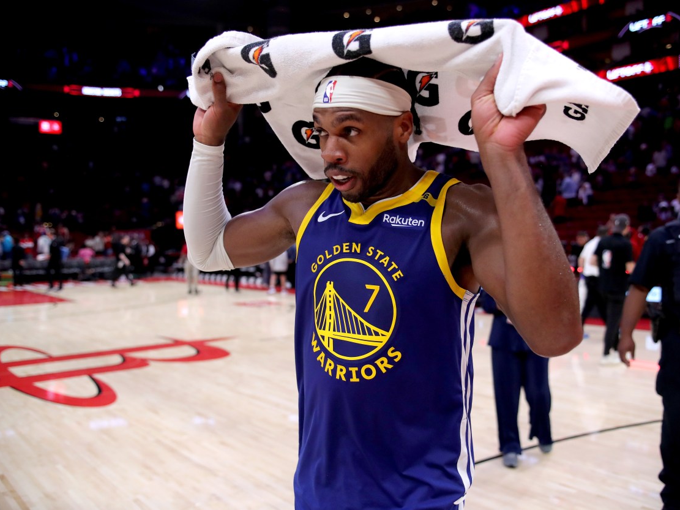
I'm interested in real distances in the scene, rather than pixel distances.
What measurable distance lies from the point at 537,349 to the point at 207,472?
338 centimetres

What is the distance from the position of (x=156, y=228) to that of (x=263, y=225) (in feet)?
80.8

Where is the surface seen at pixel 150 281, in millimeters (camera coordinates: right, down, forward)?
(-6498, 902, 20131)

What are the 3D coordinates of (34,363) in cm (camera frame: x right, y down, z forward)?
(-372, 133, 718)

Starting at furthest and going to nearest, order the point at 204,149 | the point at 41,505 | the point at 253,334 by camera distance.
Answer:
the point at 253,334 > the point at 41,505 > the point at 204,149

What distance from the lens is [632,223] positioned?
1338 centimetres

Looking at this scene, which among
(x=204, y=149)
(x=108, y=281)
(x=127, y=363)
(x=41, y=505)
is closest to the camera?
(x=204, y=149)

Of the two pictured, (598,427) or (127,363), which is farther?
(127,363)

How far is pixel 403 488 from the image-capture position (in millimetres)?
1280

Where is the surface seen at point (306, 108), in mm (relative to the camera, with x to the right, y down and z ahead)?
(-96, -420, 1671)

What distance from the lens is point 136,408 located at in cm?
537

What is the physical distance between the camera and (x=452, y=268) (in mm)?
1317

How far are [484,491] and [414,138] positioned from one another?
2.82m

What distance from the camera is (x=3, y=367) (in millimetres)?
7025

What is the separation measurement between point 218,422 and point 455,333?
413 cm

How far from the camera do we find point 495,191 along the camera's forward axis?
3.63 feet

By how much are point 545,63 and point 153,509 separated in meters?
3.37

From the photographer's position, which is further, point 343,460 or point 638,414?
point 638,414

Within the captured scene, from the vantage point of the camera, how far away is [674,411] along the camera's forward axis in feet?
10.9

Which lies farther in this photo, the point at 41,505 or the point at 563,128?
the point at 41,505

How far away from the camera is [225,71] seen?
1.56 m

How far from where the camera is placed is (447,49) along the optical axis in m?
1.18

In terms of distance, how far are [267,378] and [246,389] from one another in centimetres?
49
